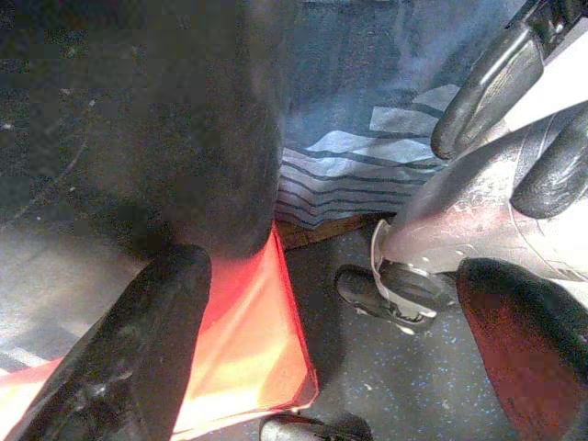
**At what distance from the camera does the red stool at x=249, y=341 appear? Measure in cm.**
Looks like 27.0 cm.

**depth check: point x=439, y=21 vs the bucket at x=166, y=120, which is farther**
Point x=439, y=21 is farther.

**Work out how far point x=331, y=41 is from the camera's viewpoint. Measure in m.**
0.318 m.

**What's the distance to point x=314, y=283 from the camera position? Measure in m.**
Roughly 0.691 m.

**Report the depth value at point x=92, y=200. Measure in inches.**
The depth is 2.9 in.

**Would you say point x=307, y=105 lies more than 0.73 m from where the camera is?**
no

